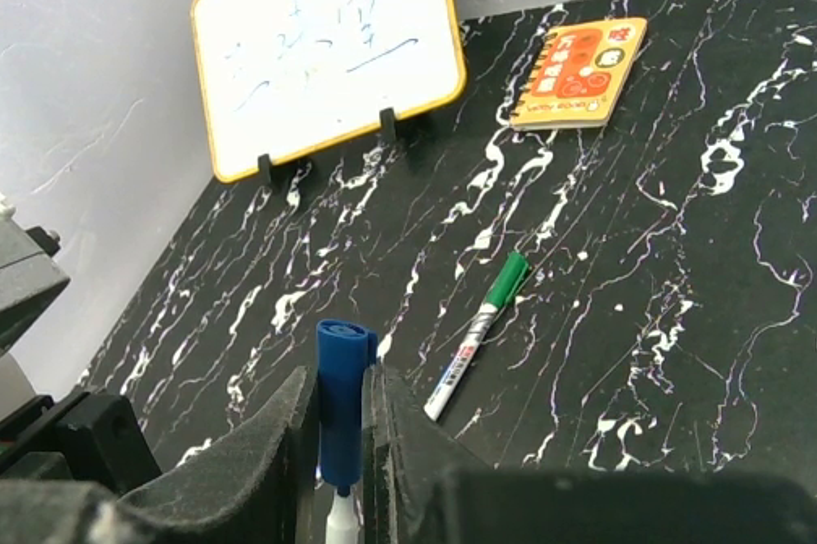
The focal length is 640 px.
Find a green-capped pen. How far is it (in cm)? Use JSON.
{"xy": [514, 272], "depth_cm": 42.2}
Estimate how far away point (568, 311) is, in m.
0.39
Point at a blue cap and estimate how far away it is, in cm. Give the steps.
Location: (349, 345)
Opposite edges: (347, 323), (347, 491)
Apparent size = 491 - 323 = 168 px
Real size ≈ 4.1 cm
Depth = focal length * real size / apparent size = 640 * 4.1 / 168 = 15.6 cm
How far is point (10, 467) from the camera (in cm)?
16.1
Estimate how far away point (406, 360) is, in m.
0.45
